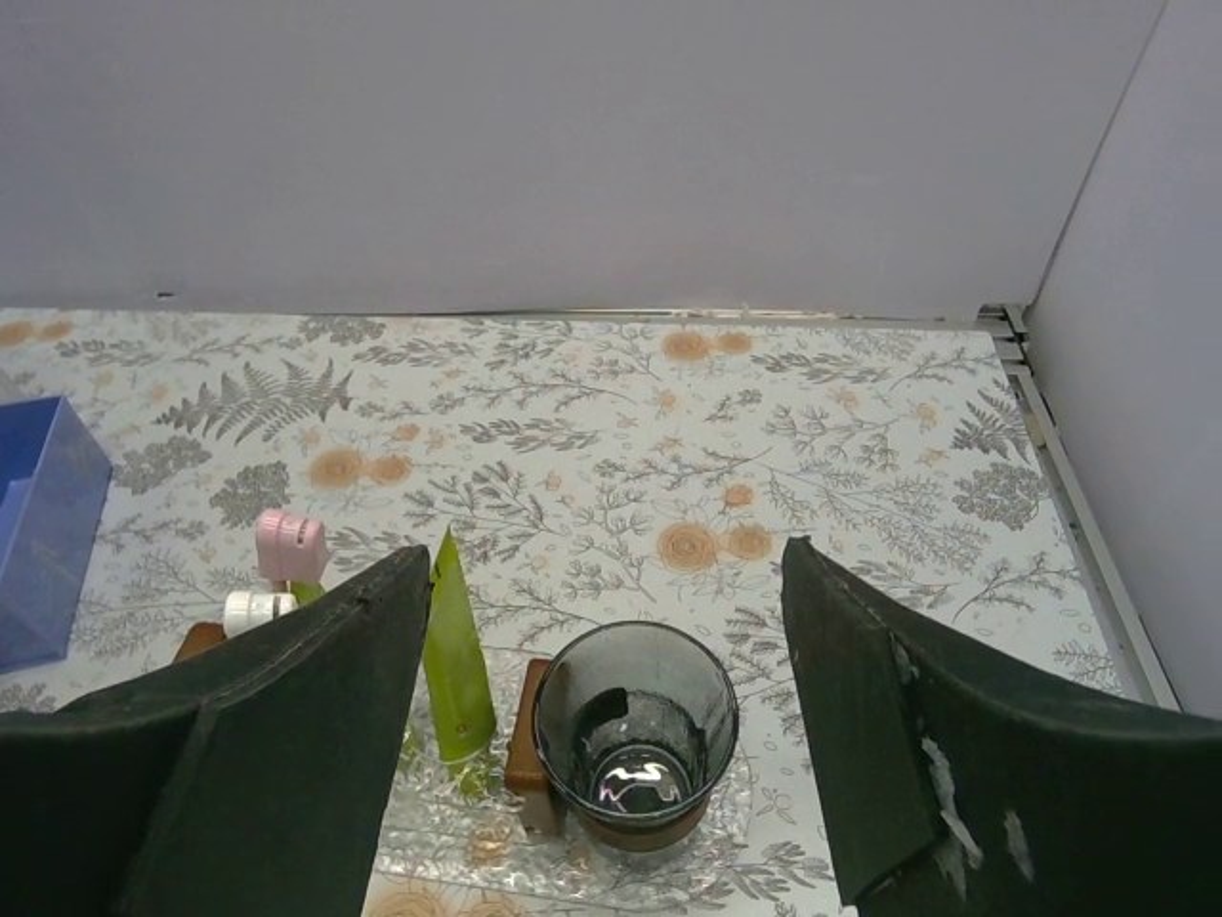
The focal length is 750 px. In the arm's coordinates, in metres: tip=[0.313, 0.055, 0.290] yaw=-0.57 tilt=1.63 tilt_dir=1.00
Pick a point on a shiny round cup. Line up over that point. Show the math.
Shiny round cup: at (634, 702)
Spot straight below the gripper: (638, 911)
Gap right in the image ≈ 0.002 m
Gap up in the image ≈ 0.071 m
Image right, in the arm's axes = (cos(yaw), sin(yaw)) = (cos(-0.57), sin(-0.57)) = (0.842, -0.540)
Image up, in the arm's axes = (-sin(yaw), cos(yaw)) = (0.540, 0.842)
Move = gap right · image right + gap up · image up = 0.002 · (0.842, -0.540) + 0.071 · (0.540, 0.842) = (0.040, 0.059) m
Target = tip + move = (0.313, 0.055) + (0.040, 0.059) = (0.353, 0.114) m
Length of the move = √(0.040² + 0.059²) = 0.071 m
Already lined up (within 0.02 m)? 0.071 ≥ 0.02, so no
